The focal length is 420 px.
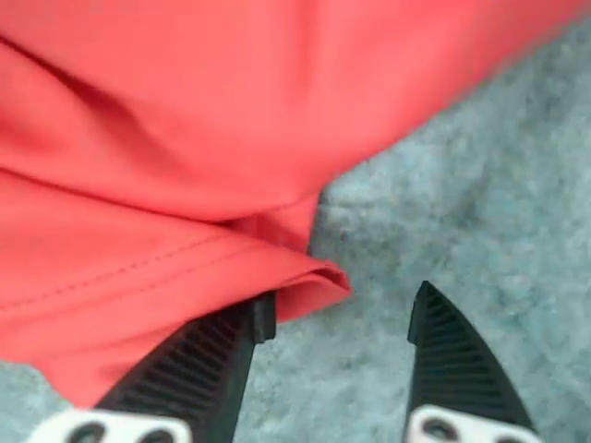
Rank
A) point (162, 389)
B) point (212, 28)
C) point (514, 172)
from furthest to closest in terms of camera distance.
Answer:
1. point (514, 172)
2. point (212, 28)
3. point (162, 389)

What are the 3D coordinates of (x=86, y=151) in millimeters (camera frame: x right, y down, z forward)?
(-56, -18, 107)

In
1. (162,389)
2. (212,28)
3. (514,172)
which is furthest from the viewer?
(514,172)

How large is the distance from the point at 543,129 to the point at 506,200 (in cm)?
2.4

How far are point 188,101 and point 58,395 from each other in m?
0.105

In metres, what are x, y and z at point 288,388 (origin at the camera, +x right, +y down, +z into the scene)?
(-0.005, 0.057, 0.143)

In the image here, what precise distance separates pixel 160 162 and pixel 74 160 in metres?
0.021

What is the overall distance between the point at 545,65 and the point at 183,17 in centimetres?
10.3

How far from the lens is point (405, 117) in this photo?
0.118m

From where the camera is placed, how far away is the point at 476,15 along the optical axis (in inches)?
4.24

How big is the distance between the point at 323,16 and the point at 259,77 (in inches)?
0.87

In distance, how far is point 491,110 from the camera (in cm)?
12.5

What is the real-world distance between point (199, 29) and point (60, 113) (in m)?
0.041

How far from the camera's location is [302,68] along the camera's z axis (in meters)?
0.108

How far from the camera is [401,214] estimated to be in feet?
0.429

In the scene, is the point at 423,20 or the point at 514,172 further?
the point at 514,172

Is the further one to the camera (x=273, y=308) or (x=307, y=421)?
(x=307, y=421)

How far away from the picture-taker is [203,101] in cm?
11.0

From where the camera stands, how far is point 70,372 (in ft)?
0.373

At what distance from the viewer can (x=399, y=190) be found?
0.129 m

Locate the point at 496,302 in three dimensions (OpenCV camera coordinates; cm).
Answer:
(6.5, 2.7, 14.2)

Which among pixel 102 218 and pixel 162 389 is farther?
pixel 102 218

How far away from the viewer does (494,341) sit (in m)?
0.145
